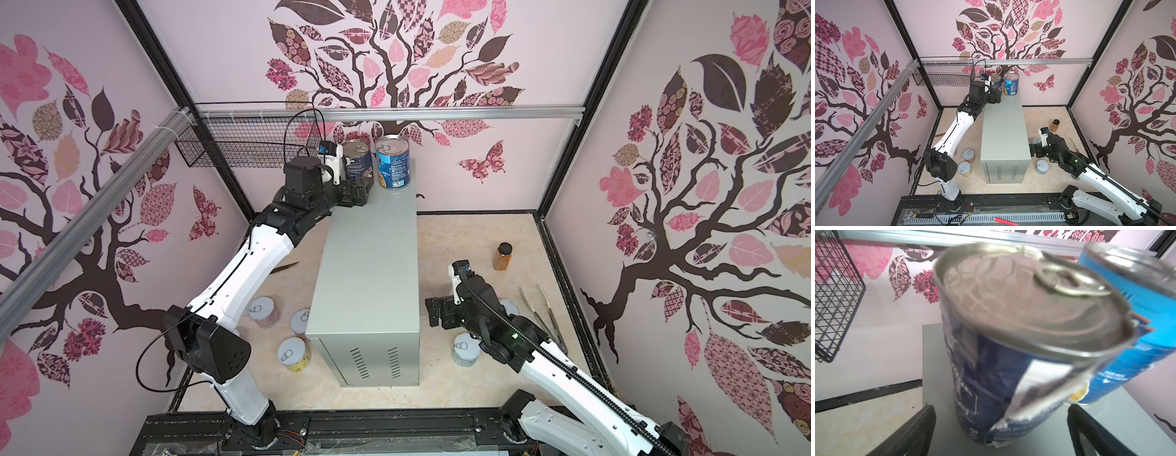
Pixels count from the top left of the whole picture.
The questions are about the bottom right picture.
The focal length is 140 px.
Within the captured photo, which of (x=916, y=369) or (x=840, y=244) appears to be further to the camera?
(x=916, y=369)

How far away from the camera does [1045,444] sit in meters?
0.12

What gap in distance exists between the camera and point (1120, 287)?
69 millimetres

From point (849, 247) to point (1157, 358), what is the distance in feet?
1.33

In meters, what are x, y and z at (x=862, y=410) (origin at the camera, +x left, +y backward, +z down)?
(0.371, -0.412, 0.174)

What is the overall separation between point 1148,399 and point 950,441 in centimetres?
81.7

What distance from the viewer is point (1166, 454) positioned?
12.2 cm

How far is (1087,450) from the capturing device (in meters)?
0.08

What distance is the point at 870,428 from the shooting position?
0.39 meters

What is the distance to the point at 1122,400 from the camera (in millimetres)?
150

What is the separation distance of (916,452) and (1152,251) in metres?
0.79

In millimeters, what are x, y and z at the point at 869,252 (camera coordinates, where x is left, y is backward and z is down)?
(223, -243, -149)

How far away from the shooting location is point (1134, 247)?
0.44 meters

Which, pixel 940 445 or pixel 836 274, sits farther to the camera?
pixel 836 274

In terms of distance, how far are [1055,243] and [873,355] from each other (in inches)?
21.47

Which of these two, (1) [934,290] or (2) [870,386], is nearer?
(1) [934,290]

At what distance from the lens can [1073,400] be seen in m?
0.13

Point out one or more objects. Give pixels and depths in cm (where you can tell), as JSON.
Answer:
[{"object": "dark-blue tin", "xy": [988, 379]}, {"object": "light-blue tin", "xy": [1143, 328], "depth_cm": 7.2}]
